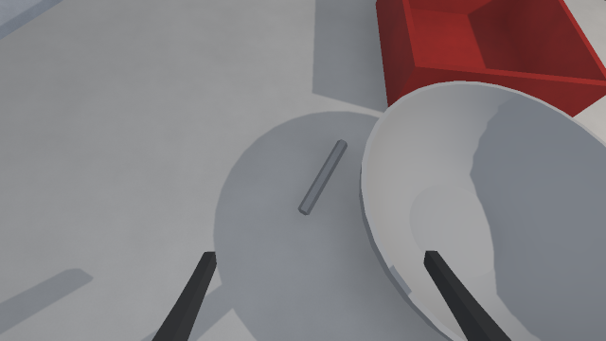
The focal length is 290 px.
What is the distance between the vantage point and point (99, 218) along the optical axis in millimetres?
196

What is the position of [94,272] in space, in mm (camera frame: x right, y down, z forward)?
(-131, 64, 181)

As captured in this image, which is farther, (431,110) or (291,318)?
(431,110)

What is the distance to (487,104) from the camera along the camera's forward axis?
0.210 m

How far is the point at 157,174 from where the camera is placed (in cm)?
21.4

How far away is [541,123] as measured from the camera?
0.667 feet

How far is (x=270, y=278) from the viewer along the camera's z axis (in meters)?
0.188

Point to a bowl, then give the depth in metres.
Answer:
[490,208], 0.221 metres

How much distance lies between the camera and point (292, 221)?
0.207 meters

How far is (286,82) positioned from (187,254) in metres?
0.169

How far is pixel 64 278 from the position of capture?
17.8cm

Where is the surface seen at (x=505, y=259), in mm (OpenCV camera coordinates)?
(143, 62, 203)

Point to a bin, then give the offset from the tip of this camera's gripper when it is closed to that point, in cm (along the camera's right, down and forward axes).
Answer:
(490, 45), offset (19.6, -17.7, 17.7)

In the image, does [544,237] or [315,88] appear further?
[315,88]

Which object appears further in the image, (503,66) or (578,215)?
(503,66)

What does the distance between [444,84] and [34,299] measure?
11.42 inches

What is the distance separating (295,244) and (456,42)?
0.280 meters

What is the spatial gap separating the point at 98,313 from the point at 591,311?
285 millimetres

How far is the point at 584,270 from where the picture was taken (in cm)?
18.0
